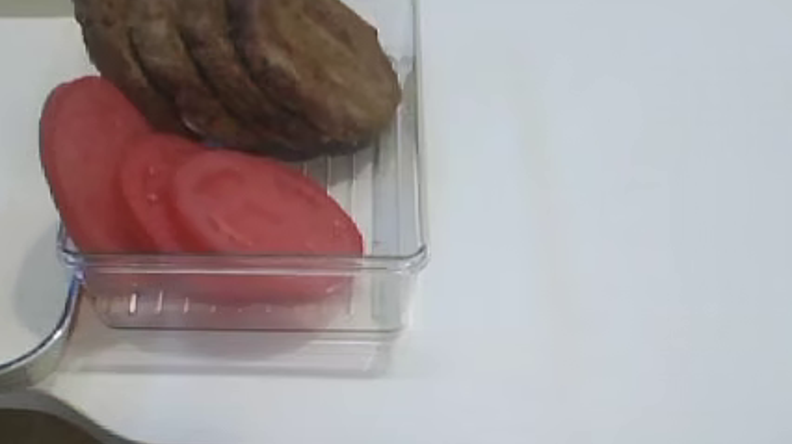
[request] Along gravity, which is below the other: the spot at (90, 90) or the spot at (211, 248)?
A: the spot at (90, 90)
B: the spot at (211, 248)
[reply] B: the spot at (211, 248)
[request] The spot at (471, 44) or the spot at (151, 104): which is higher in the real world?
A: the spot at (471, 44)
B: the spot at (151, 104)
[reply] B: the spot at (151, 104)
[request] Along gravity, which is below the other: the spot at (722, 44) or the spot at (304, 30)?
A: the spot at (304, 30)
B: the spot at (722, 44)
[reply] B: the spot at (722, 44)
